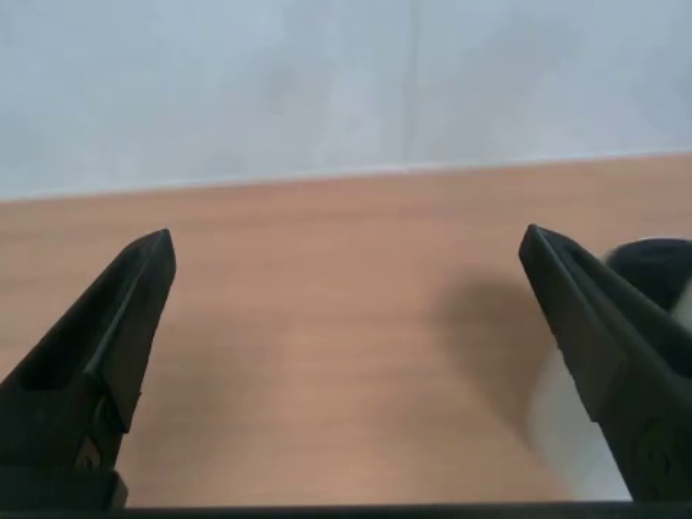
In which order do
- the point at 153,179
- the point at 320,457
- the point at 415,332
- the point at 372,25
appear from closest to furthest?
the point at 320,457, the point at 415,332, the point at 372,25, the point at 153,179

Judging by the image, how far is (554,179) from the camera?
830 millimetres

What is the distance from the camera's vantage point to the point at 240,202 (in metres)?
0.781

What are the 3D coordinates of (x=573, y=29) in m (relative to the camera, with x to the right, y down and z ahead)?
(0.341, -0.347, 0.719)

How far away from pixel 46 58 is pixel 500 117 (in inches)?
28.46

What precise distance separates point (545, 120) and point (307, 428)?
65.7 cm

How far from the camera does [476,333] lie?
0.573 meters

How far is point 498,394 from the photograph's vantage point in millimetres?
510

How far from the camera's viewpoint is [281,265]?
661 millimetres

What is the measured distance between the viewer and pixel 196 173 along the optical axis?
81.4 cm

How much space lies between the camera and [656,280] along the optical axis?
0.365m

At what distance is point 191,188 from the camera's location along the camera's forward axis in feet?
2.679

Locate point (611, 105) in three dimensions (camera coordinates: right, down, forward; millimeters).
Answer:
(451, -261, 814)

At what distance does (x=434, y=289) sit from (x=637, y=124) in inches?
20.88

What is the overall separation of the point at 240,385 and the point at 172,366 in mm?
88

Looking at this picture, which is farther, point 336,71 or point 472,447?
point 336,71

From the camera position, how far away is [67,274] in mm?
648

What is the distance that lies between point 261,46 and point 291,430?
539mm

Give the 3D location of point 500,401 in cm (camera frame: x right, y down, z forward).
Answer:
(16.5, 15.2, 50.3)

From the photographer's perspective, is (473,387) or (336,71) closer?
(473,387)

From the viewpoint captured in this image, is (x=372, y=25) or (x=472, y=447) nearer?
(x=472, y=447)

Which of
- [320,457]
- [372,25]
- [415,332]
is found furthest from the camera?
[372,25]

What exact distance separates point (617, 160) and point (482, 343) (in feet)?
1.801
